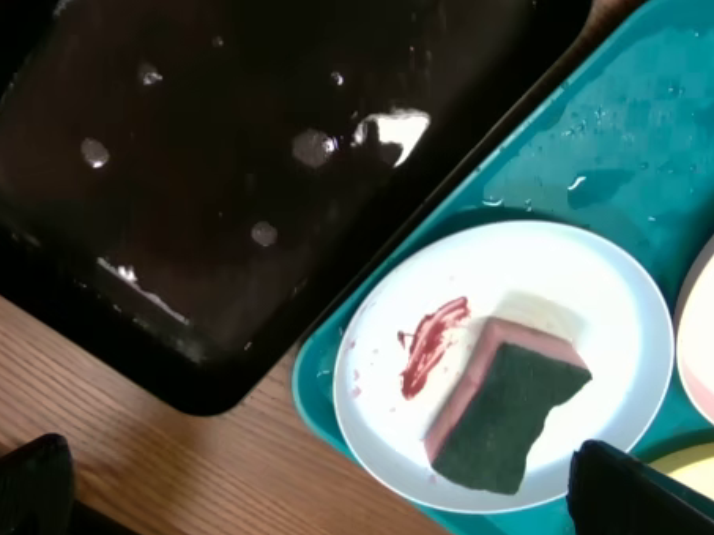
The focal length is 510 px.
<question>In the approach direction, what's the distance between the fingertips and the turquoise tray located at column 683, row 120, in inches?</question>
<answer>7.5</answer>
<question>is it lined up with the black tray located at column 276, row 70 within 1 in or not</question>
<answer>No.</answer>
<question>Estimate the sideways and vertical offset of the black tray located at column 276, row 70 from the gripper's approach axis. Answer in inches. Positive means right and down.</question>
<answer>-0.8, -2.2</answer>
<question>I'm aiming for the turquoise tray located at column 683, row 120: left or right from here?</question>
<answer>right</answer>
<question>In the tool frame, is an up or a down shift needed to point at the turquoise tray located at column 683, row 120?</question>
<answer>up</answer>
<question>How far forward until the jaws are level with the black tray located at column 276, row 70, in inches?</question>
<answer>7.5</answer>
